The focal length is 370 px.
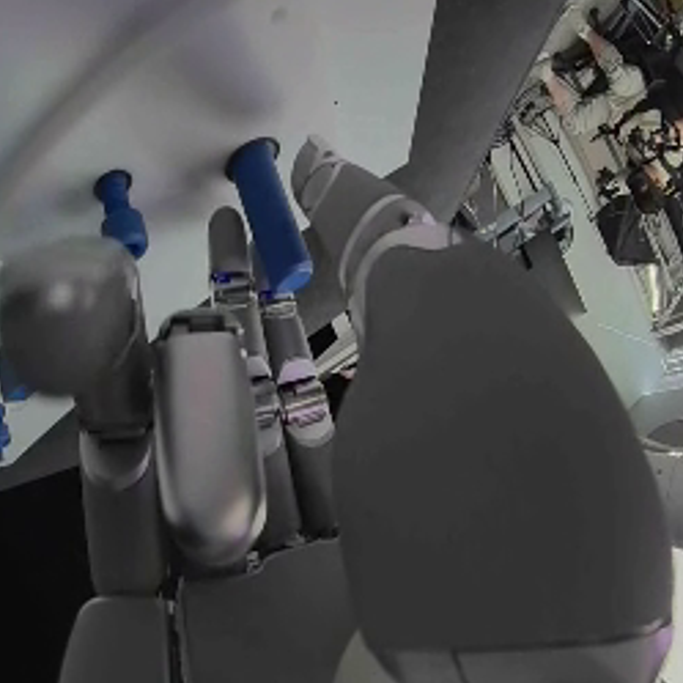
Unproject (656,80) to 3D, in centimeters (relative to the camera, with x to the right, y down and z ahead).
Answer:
(213.2, -140.8, 169.4)

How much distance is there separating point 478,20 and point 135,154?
5.98 inches

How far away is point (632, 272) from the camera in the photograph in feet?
9.230

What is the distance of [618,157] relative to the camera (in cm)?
239.9

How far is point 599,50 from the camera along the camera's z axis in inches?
72.48

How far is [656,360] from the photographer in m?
2.912

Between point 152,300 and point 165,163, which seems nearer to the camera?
point 165,163

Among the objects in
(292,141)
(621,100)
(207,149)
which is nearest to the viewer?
(207,149)

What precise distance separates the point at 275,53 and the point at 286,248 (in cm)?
5.0

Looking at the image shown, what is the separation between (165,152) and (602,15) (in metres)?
3.161

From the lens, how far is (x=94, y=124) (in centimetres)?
7.9

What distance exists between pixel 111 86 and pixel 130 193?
38 millimetres

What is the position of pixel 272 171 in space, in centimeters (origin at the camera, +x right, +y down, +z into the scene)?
(-2.5, -4.8, 12.4)

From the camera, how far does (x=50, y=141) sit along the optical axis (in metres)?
0.075

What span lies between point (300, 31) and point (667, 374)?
168.47 inches

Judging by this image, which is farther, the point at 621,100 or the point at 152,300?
the point at 621,100

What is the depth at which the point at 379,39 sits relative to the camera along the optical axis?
0.398ft

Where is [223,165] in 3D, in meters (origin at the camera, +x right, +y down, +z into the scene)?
(-0.045, -0.052, 0.129)

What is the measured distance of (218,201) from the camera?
14.7cm

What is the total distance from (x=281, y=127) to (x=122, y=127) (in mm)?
62

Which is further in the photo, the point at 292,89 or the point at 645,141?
the point at 645,141

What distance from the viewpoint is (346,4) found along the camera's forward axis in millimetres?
98

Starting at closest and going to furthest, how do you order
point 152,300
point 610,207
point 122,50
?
point 122,50, point 152,300, point 610,207
